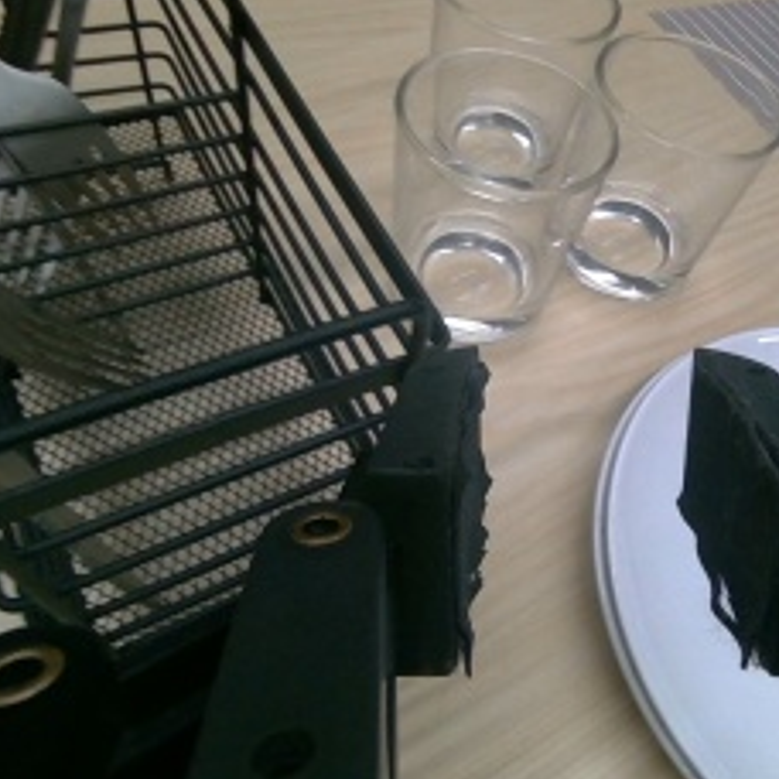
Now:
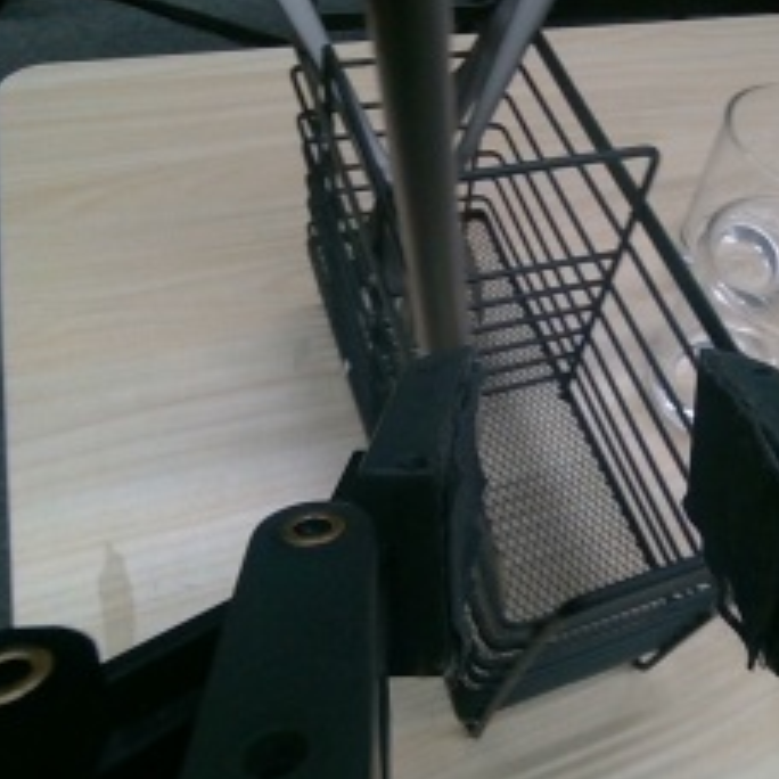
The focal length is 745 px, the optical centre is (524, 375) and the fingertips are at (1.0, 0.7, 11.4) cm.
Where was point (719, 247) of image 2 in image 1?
[462, 137]
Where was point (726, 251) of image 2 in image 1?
[473, 139]
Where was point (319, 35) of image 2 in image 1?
out of view
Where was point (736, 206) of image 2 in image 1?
[475, 87]
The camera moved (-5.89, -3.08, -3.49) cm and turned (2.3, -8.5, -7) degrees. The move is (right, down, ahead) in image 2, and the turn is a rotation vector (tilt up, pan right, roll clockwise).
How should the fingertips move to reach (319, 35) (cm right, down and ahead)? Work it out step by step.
Match in image 1: out of view, so can't triangulate
Depth by eye ≈ 22.0 cm
Right of the camera = (x - centre x) × depth / focal length = (319 - 524) × 22.0 / 745 = -6.1 cm
Down from the camera = (y - centre y) × depth / focal length = (35 - 375) × 22.0 / 745 = -10.0 cm
From the fingertips = (right, down, depth) - fingertips = (-6.1, -10.0, 22.0) - (1.0, 0.7, 11.4) = (-7.1, -10.7, 10.6) cm
Between the fingers? no
